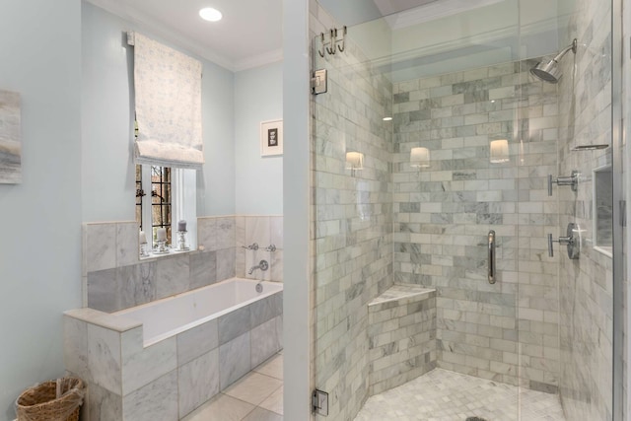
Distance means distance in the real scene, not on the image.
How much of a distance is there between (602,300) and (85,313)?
263 centimetres

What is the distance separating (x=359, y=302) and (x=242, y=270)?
76.3 inches

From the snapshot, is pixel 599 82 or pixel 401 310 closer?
pixel 599 82

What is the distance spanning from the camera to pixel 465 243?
233cm

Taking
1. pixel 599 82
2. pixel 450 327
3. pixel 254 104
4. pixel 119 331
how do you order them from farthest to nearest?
pixel 254 104 > pixel 450 327 > pixel 119 331 > pixel 599 82

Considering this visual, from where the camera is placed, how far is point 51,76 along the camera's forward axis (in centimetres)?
192

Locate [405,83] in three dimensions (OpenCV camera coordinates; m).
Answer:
(0.71, -1.00, 2.44)

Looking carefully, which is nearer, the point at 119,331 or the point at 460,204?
the point at 119,331

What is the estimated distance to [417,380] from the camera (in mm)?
2225

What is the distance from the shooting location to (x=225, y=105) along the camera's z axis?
355cm

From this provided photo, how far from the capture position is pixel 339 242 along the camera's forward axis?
6.07ft

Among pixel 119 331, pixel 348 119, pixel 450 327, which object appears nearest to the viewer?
pixel 119 331

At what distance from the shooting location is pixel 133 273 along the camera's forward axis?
2.56 m

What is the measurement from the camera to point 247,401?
217cm

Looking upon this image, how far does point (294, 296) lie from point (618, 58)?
1559 millimetres

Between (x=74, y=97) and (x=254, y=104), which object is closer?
(x=74, y=97)

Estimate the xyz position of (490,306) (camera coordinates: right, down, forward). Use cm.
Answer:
(121, 66, 215)

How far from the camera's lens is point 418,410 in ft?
6.44

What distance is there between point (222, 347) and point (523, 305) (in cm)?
205

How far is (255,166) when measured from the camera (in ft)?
11.7

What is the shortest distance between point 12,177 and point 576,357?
303 centimetres

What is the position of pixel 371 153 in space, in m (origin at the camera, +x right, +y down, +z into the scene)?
(0.40, -0.41, 2.25)

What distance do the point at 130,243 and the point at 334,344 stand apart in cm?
184
